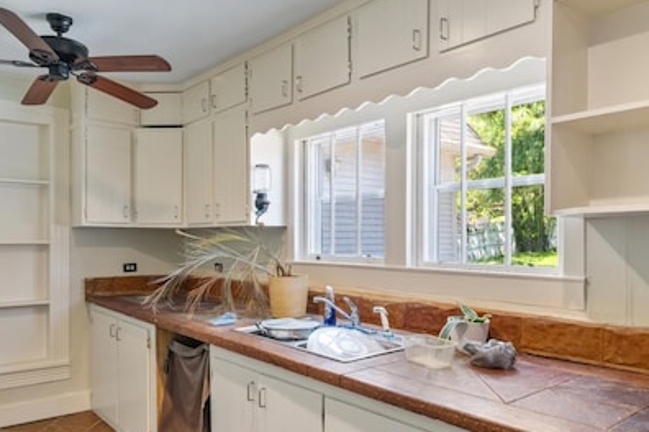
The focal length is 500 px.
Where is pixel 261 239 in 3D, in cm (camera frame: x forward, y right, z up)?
(331, -43, -16)

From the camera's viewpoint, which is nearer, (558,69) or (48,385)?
(558,69)

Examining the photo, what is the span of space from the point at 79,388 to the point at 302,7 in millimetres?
3131

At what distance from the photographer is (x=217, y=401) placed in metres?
2.27

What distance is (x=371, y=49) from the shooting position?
7.90 ft

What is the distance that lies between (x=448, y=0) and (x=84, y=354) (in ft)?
11.1

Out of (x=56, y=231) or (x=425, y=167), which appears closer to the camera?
(x=425, y=167)

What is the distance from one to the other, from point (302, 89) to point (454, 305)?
1.37 metres

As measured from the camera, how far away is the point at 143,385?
2.85m

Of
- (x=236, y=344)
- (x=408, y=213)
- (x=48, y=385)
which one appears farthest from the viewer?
(x=48, y=385)

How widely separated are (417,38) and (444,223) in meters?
0.87

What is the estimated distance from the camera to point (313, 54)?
2.71m

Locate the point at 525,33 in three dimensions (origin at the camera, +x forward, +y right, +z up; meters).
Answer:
(1.93, 0.70, 0.64)

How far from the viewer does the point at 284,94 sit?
9.42ft

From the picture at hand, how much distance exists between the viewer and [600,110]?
1646 mm

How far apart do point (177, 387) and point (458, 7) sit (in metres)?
2.18

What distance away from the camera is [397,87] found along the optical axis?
229 centimetres

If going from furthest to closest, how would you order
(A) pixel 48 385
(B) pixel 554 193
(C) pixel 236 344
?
(A) pixel 48 385, (C) pixel 236 344, (B) pixel 554 193

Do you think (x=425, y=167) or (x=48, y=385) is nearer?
(x=425, y=167)

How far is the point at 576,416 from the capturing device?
1306 mm

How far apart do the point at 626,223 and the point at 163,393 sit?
235 cm

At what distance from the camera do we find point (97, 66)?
2.49 meters

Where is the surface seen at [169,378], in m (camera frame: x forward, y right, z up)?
(2.58, -0.84, -0.88)
